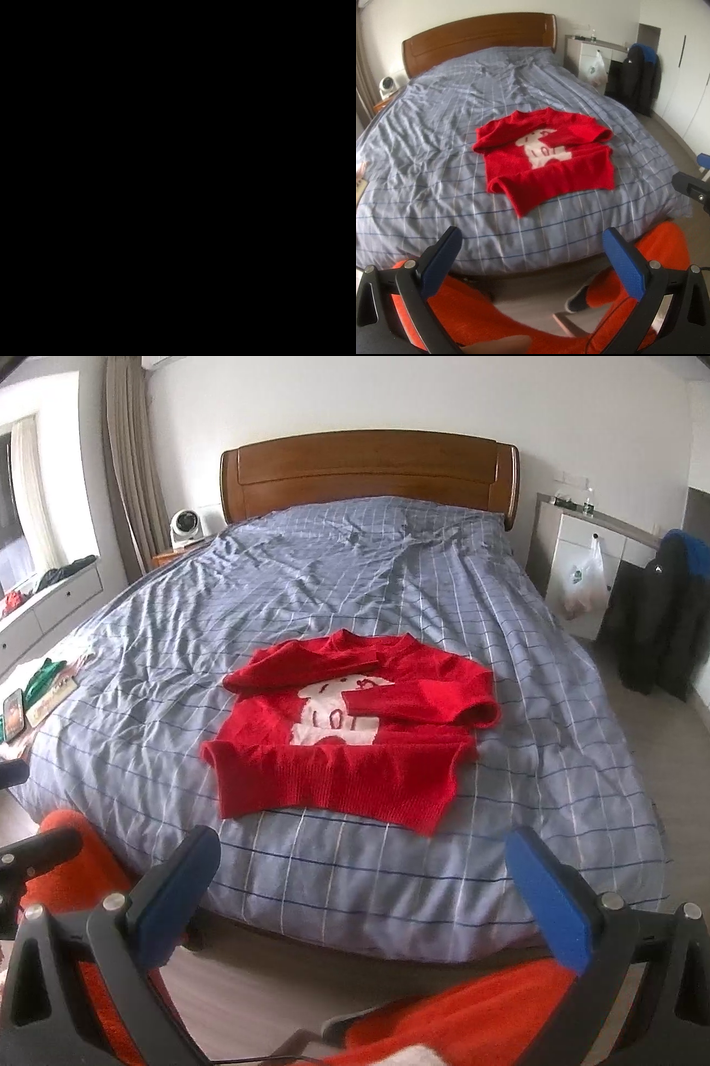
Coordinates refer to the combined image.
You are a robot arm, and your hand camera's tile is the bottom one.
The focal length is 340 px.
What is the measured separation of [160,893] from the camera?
7.0cm

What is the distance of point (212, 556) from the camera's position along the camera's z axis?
129.4 cm

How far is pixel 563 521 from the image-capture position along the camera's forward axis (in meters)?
1.240

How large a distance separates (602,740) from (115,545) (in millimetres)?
2944

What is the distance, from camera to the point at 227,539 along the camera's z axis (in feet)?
4.946

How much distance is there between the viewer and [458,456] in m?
1.425

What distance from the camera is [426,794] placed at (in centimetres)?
37.9

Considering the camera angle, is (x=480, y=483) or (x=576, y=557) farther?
(x=480, y=483)

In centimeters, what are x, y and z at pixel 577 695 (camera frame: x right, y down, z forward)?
(39.4, -3.3, 50.3)

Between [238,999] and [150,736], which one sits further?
[238,999]

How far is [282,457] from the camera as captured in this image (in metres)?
1.601

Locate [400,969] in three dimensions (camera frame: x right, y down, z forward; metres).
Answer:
(0.103, 0.594, 0.602)

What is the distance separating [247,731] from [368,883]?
0.269 metres

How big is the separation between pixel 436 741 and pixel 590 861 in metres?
0.249

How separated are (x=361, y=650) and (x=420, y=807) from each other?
34.4cm

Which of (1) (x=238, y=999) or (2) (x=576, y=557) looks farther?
(2) (x=576, y=557)

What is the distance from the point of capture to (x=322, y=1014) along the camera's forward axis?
51.5 cm
